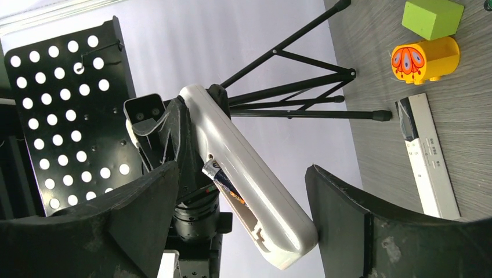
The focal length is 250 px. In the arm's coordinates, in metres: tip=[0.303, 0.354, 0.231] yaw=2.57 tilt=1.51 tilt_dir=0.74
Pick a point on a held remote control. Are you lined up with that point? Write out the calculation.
Held remote control: pixel (249, 168)
Spot straight below the gripper: (242, 168)
Error right in the image ≈ -0.007 m (measured in the arm's xy plane; from this camera angle, the point appears right of the landing spot)
Error up in the image ≈ 0.009 m
Image right, in the arm's axes = (cos(yaw), sin(yaw)) = (cos(2.57), sin(2.57)) = (-0.841, 0.541)
Image up, in the arm's axes = (-sin(yaw), cos(yaw)) = (-0.541, -0.841)
Move = error right · image right + error up · image up = -0.007 · (-0.841, 0.541) + 0.009 · (-0.541, -0.841) = (0.001, -0.011) m
New position = tip + move = (0.303, 0.354) + (0.001, -0.011) = (0.304, 0.343) m
Distance to move = √(0.001² + (-0.011)²) = 0.011 m
Lined up (within 0.02 m)? 0.011 < 0.02, so yes
